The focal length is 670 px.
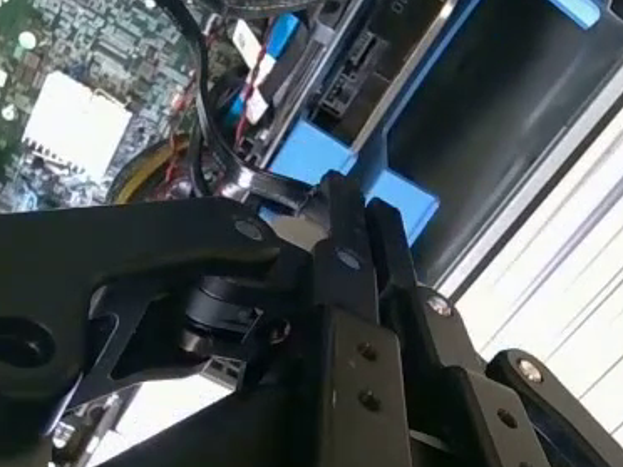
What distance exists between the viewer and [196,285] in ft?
0.34

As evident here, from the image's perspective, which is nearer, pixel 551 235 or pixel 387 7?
pixel 387 7

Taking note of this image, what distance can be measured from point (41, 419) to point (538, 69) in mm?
212

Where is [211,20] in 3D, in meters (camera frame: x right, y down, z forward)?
(-0.048, -0.102, 0.321)

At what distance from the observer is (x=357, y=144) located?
0.21 m

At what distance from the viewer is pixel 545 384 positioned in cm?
11.4

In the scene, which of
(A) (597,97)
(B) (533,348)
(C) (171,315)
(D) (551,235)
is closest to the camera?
(C) (171,315)

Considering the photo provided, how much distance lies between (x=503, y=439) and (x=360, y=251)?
49mm

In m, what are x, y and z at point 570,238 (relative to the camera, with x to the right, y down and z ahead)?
(0.150, 0.003, 0.379)

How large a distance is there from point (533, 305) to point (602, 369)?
6.9 cm

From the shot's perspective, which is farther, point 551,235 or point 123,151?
point 551,235

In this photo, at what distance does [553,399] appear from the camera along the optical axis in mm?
110

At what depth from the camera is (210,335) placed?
0.11 metres

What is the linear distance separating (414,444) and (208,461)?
3.1 centimetres

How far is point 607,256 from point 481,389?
0.32m

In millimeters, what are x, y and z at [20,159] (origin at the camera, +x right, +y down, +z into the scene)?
(-157, -40, 362)

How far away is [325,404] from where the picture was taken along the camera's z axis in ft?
0.26

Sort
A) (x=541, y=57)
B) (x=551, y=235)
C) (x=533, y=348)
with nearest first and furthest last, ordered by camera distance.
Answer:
(x=541, y=57) < (x=551, y=235) < (x=533, y=348)

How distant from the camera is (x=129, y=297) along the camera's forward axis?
0.307 feet

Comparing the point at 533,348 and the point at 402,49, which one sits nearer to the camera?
the point at 402,49

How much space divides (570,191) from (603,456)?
11.42 inches

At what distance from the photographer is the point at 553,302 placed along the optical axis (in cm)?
40.0

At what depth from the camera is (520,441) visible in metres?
0.09
